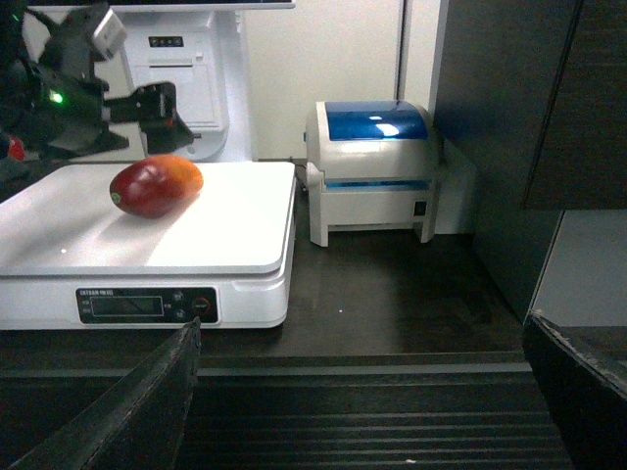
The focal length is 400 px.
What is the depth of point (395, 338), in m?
0.400
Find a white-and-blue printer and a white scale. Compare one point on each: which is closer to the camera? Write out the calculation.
White-and-blue printer: pixel (373, 151), depth ≈ 48.9 cm
White scale: pixel (129, 279), depth ≈ 36.0 cm
Depths: 36.0 < 48.9
Closer to the camera: white scale
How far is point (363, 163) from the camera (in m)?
0.492
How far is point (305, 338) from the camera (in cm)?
39.9
